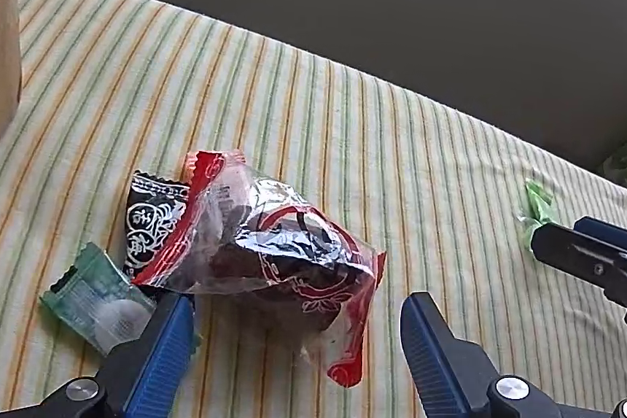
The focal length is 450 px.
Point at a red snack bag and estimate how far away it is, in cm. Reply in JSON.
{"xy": [246, 235], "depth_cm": 12.5}
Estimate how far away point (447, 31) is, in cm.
61.4
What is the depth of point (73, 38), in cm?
17.7
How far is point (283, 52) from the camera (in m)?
0.225
